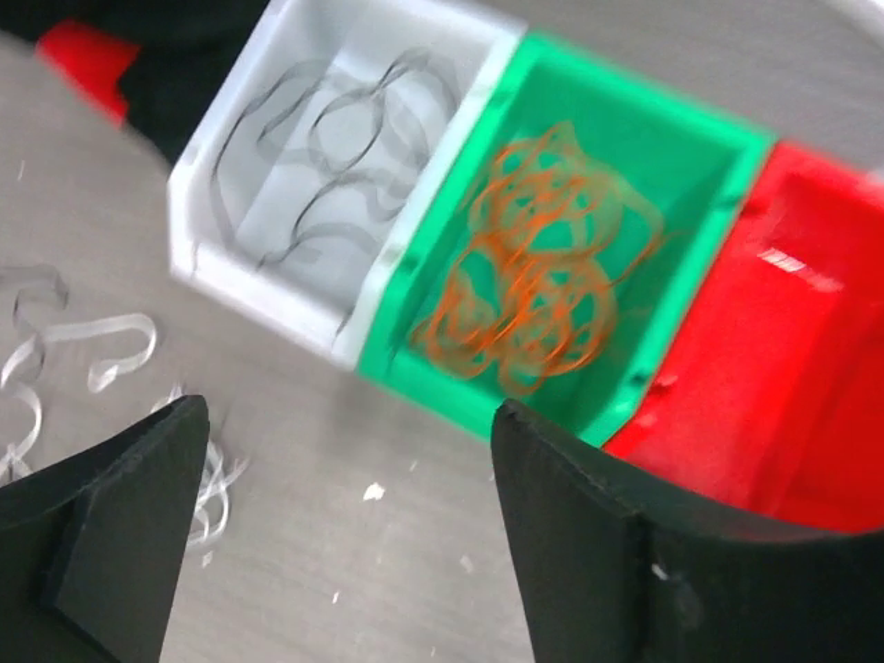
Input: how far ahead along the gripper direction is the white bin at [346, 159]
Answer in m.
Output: 0.224 m
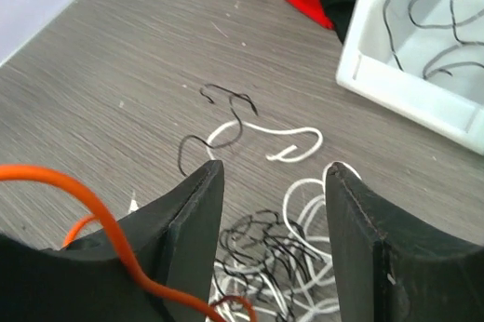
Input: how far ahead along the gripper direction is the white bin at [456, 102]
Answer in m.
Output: 0.095 m
